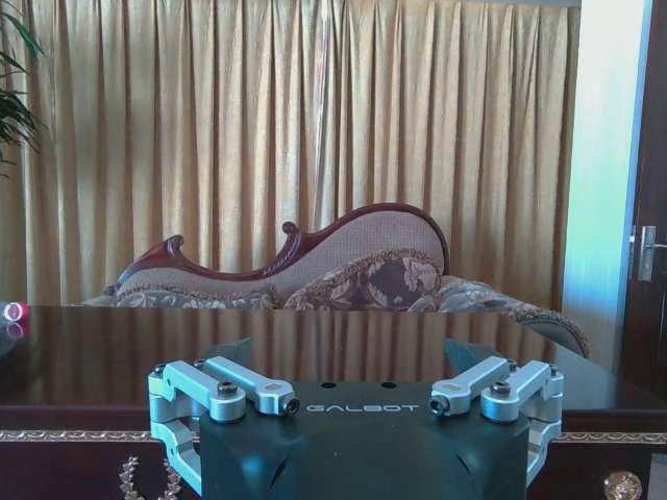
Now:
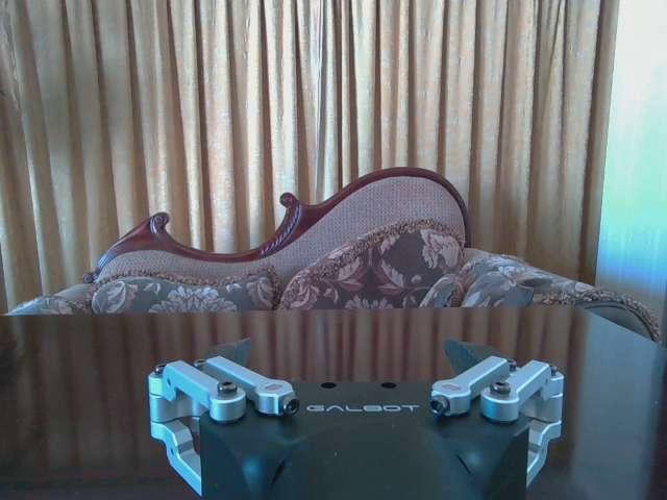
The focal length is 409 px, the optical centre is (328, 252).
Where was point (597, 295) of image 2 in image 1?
[538, 313]
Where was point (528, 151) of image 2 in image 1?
[505, 191]
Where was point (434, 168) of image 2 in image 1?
[419, 203]
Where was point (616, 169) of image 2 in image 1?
[577, 210]
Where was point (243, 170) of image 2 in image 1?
[249, 200]
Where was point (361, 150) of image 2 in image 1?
[355, 186]
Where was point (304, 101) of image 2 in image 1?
[307, 141]
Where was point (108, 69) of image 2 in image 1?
[135, 108]
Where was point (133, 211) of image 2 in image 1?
[149, 233]
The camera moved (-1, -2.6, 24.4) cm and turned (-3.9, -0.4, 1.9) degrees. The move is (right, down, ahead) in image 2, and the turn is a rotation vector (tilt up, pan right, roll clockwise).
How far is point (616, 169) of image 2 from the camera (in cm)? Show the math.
Match in image 1: (577, 210)
Lens distortion: small
With the camera's turn undone = (577, 210) rotated by (3.9, 0.4, -1.9) degrees = (581, 173)
Disparity in x = 581 − 616 = -35 px
Pixels from centre = 581 − 328 = 253 px
Depth = (focal length × move right − pixels from centre × move ahead) / disparity = (409 × (-1) − 253 × 24.4) / (-35) = (-409 − 6173.2) / (-35) = -6582.2 / (-35) = 188.1 cm
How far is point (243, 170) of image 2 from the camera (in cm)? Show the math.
Match in image 1: (249, 200)
Lens distortion: small
With the camera's turn undone = (249, 200) rotated by (3.9, 0.4, -1.9) degrees = (249, 174)
Disparity in x = 249 − 243 = 6 px, too small to triangulate
Estimated depth ≈ 227.2 cm
